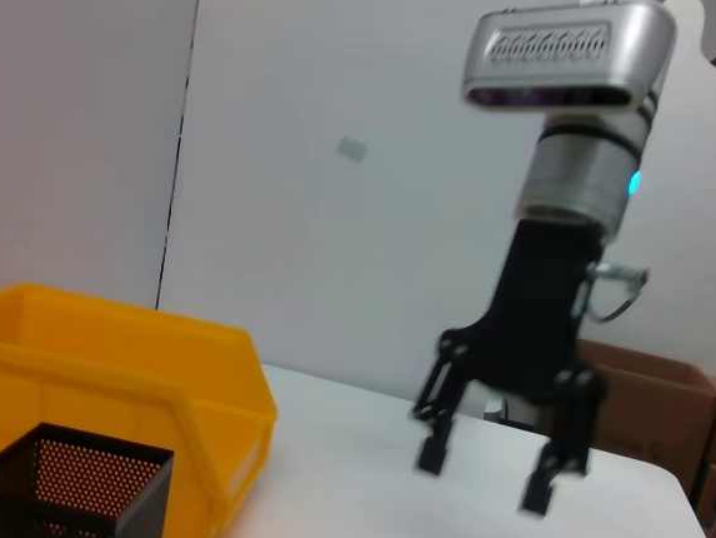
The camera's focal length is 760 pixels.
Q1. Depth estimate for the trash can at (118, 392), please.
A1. ~44.2 centimeters.

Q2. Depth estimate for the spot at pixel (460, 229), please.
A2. ~82.8 centimeters.

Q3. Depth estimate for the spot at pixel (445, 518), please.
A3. ~59.2 centimeters.

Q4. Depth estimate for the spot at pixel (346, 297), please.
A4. ~85.8 centimeters.

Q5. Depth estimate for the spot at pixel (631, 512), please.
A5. ~67.0 centimeters.

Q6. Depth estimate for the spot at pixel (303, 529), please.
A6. ~53.5 centimeters.

